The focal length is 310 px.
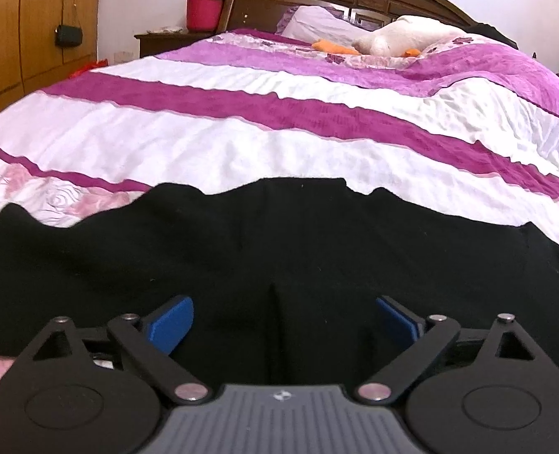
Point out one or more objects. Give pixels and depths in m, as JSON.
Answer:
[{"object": "black long-sleeved garment", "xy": [243, 249], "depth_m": 0.209}, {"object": "white plush toy", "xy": [392, 40], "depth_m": 1.189}, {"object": "red bucket", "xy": [203, 10], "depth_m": 1.506}]

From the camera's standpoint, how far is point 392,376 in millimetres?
64

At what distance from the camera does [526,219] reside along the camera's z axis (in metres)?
0.32

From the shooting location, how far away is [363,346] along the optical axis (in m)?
0.16

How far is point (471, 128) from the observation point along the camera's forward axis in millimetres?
567

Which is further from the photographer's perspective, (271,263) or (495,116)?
(495,116)

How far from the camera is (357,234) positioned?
0.24 meters

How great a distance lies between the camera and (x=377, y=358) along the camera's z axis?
0.16 meters

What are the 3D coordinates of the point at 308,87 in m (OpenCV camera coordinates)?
(0.063, -0.309, 0.637)

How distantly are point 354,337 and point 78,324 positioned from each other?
0.15 m

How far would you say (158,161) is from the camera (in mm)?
298

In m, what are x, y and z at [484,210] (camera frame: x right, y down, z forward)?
(0.245, -0.019, 0.314)

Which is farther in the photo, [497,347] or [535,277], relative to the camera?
[535,277]

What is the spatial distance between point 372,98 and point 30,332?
2.241 ft

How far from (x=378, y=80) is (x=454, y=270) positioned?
816 mm

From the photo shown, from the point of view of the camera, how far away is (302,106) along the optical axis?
1.713 feet

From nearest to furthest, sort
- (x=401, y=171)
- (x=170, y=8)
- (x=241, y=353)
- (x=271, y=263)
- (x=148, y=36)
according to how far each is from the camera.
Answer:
(x=241, y=353), (x=271, y=263), (x=401, y=171), (x=148, y=36), (x=170, y=8)

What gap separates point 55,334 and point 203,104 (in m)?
0.47
